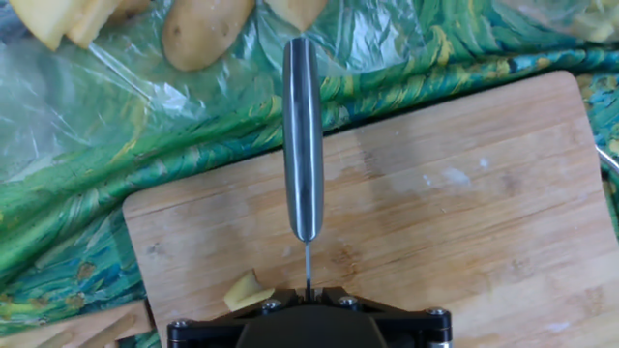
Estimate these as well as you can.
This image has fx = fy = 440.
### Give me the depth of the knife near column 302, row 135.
That's 168 millimeters.

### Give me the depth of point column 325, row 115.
That's 282 millimeters.

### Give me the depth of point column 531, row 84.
That's 304 millimeters.

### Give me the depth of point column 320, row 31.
That's 316 millimeters.

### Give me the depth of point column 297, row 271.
That's 290 millimeters.

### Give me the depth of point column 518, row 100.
That's 302 millimeters.

